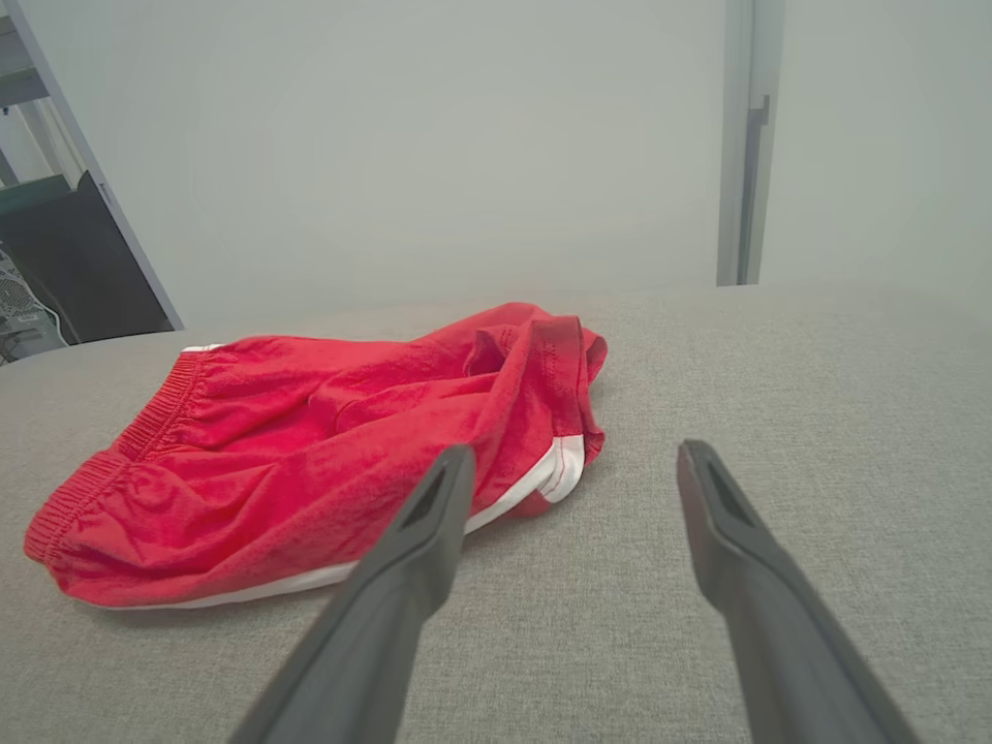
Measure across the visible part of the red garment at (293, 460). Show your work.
Real size ≈ 26.2 cm
Edges: (44, 505), (589, 407)
Size in the image = √((589 − 44)² + (505 − 407)²) = 554 px
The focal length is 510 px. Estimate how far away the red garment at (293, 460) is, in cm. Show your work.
Distance from the camera = focal length × real size ÷ size in the image = 510 × 26.2 ÷ 554 = 24.1 cm
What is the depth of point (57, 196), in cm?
109.9
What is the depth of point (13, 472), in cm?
33.7
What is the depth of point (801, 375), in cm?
34.2
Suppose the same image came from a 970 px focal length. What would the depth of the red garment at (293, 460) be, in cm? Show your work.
Distance from the camera = focal length × real size ÷ size in the image = 970 × 26.2 ÷ 554 = 45.9 cm
